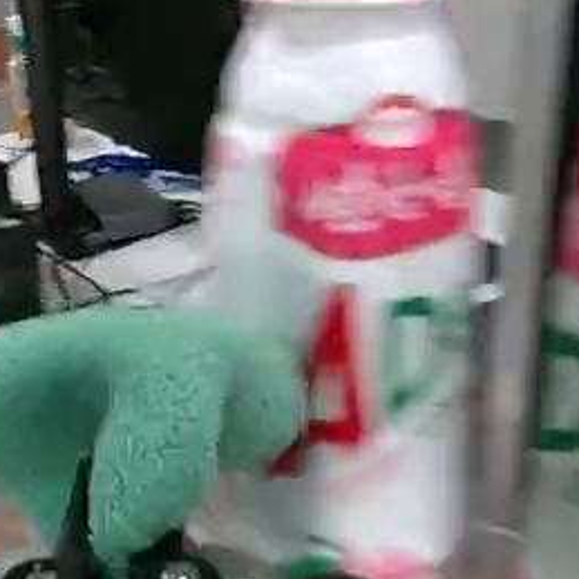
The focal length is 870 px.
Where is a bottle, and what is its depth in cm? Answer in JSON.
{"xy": [340, 182], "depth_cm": 15.9}
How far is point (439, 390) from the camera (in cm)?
17.7
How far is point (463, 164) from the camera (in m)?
0.167
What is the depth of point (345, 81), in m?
0.159
